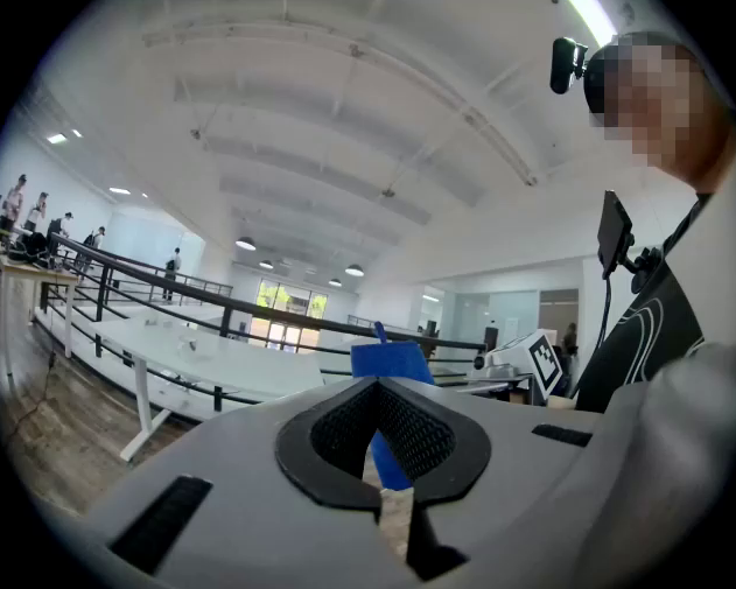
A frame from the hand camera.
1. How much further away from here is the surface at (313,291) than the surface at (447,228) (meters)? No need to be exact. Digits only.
3.2
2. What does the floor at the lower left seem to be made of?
It seems to be made of wood or wood-look planks.
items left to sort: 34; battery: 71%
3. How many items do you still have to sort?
34 items
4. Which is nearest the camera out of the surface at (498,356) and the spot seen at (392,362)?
spot seen at (392,362)
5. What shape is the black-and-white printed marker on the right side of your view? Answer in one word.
Square
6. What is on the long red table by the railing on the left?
The long table by the railing is white, not red, and a few small items seem to be on it.
